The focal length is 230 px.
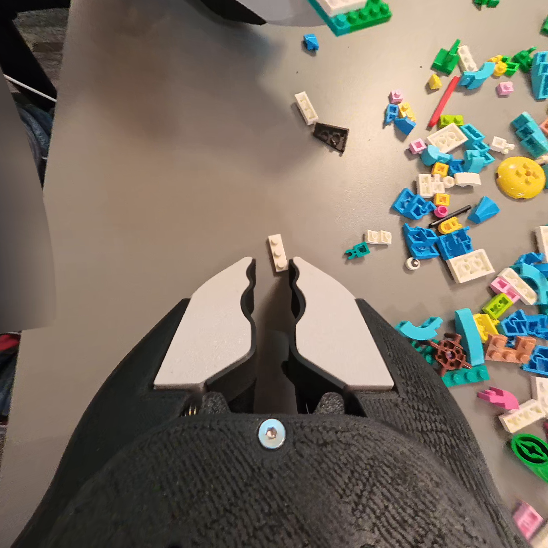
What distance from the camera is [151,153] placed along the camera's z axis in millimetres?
162

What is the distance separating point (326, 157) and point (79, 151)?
0.569 feet

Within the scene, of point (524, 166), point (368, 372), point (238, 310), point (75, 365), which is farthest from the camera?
point (524, 166)

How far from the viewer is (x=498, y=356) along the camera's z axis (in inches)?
5.31

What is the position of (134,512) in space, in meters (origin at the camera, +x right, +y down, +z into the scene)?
(-0.024, 0.041, 0.039)

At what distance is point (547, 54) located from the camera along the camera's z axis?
17.1cm

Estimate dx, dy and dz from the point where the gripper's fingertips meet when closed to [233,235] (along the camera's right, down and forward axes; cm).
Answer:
(-2.7, -1.6, 0.9)

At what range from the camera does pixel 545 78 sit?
0.563ft

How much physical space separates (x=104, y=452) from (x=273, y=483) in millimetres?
37

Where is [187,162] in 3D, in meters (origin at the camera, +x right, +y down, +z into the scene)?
(-0.061, -0.078, 0.161)

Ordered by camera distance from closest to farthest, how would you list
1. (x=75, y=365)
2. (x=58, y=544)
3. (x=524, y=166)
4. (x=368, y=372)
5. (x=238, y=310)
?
(x=58, y=544) → (x=368, y=372) → (x=238, y=310) → (x=75, y=365) → (x=524, y=166)

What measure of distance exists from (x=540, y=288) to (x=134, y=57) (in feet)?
1.061

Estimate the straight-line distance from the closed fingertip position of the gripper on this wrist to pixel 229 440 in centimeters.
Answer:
10.6

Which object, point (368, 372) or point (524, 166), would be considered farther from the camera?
point (524, 166)

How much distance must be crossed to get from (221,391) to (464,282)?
0.164 metres

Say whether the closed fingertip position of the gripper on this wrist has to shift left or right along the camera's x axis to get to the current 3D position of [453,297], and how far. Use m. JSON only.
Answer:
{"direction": "right", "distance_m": 0.115}

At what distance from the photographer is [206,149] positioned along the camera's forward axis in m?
0.163

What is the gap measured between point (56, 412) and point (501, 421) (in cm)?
25.4

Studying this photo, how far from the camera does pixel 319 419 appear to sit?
0.052 meters

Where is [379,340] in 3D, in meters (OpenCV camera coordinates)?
(0.035, 0.022, 0.075)

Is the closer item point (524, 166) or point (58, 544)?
point (58, 544)

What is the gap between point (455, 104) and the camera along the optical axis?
0.173 metres

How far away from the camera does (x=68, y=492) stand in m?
0.044

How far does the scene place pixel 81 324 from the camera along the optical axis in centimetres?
14.0

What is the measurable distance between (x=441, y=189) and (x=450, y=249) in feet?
0.136

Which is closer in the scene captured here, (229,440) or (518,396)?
(229,440)

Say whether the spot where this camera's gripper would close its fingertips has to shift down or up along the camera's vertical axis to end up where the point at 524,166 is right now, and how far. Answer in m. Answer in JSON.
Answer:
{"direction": "up", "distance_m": 0.064}
